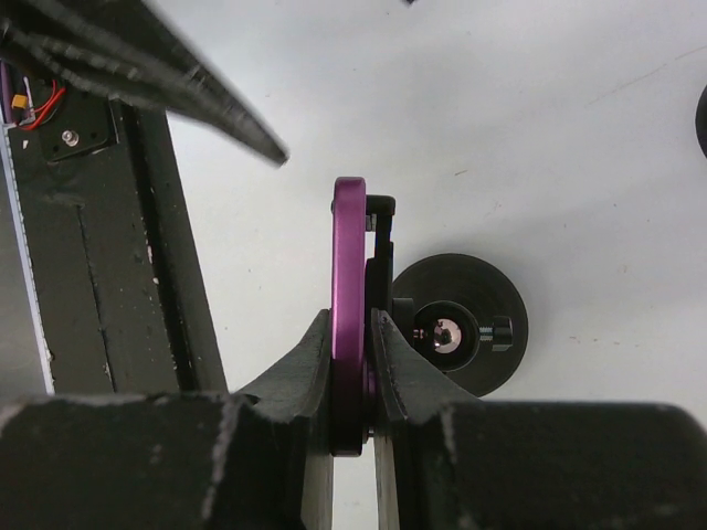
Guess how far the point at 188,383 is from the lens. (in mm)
375 mm
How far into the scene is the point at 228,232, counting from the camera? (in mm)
379 mm
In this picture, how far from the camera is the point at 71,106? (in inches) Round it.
16 in
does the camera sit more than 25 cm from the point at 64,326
Yes
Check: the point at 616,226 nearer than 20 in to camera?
Yes
